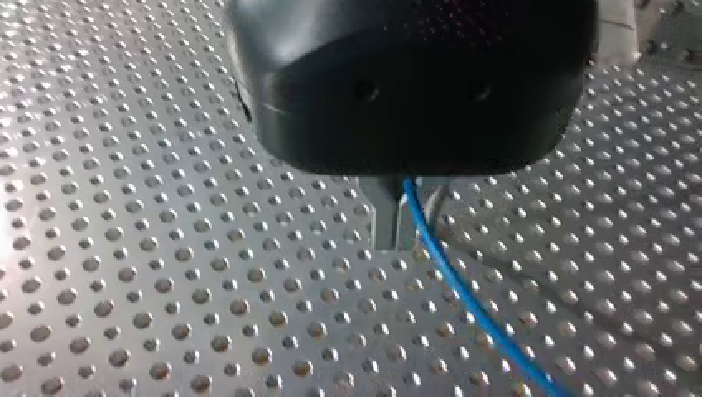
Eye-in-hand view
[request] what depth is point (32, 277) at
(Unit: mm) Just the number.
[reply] 250
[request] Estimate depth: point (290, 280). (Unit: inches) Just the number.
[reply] 10.3
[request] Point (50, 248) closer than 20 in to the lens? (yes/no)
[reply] Yes
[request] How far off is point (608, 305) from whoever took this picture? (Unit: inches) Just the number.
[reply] 10.6
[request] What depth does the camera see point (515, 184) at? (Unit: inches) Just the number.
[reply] 12.4
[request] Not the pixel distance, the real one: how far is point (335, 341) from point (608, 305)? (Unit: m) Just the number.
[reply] 0.148
